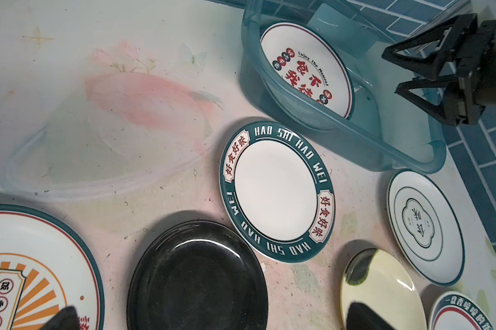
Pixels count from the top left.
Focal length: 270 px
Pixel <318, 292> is 0.0 cm above the table.
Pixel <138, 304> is 1.5 cm above the table.
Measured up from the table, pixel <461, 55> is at 20.1 cm.
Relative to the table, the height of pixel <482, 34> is 21.7 cm.
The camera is 30.4 cm above the table.
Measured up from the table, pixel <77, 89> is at 0.0 cm.
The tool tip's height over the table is 20.6 cm.
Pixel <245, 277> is 1.6 cm above the table.
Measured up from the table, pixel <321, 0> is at 7.0 cm.
